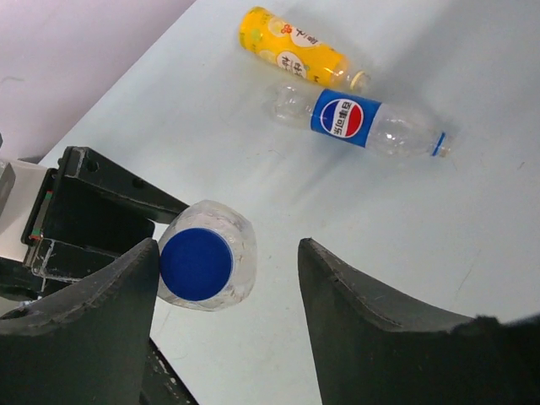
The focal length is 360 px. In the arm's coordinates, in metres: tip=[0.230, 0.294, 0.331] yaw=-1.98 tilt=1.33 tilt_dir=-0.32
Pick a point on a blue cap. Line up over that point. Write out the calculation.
Blue cap: at (197, 259)
Where the gripper would land: (227, 246)
Error right in the image ≈ -0.009 m
Error up in the image ≈ -0.006 m
Image right, in the arm's axes = (cos(yaw), sin(yaw)) = (cos(-1.98), sin(-1.98)) = (-0.398, -0.917)
Image up, in the arm's axes = (-sin(yaw), cos(yaw)) = (0.917, -0.398)
Move = error right × image right + error up × image up = -0.009 × (-0.398, -0.917) + (-0.006) × (0.917, -0.398) = (-0.002, 0.011) m
Target = tip + move = (0.230, 0.294) + (-0.002, 0.011) = (0.228, 0.305) m
Length of the move = √((-0.002)² + 0.011²) = 0.011 m
Lined up before moving (within 0.02 m)? 0.011 < 0.02, so yes
